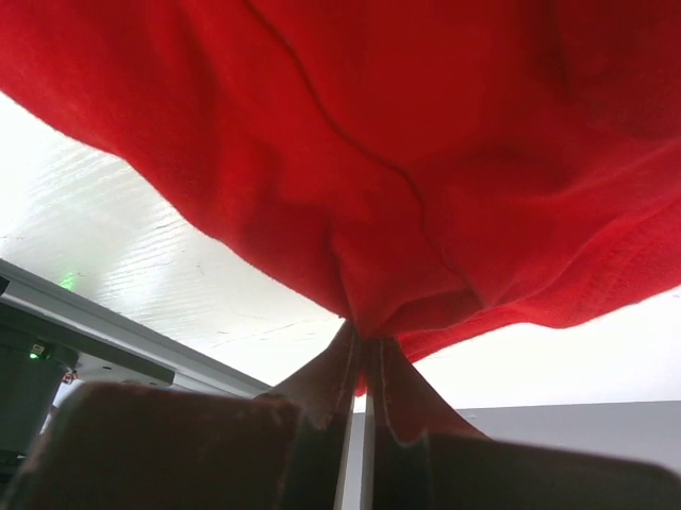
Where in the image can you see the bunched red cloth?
(404, 159)

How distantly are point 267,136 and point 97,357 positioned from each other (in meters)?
0.21

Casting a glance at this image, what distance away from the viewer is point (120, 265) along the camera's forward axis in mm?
169

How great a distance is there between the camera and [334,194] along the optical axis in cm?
11.0

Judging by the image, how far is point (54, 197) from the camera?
0.13m

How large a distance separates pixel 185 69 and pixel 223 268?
9.7 cm

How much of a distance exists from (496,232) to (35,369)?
255 mm

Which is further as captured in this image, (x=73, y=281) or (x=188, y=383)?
(x=188, y=383)

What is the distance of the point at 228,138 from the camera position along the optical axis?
101mm

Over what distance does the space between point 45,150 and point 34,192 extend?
0.02 metres

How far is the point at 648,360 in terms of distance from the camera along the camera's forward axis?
25.6cm

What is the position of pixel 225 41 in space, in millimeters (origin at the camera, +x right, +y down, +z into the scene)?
(-23, -44, 82)

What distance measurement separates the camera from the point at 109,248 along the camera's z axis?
0.16m

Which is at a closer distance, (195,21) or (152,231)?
(195,21)

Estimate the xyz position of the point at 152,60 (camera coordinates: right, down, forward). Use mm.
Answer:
(-39, -41, 85)

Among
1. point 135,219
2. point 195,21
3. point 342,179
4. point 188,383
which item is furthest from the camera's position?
point 188,383

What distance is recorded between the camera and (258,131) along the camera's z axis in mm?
99

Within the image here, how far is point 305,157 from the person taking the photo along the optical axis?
103 mm
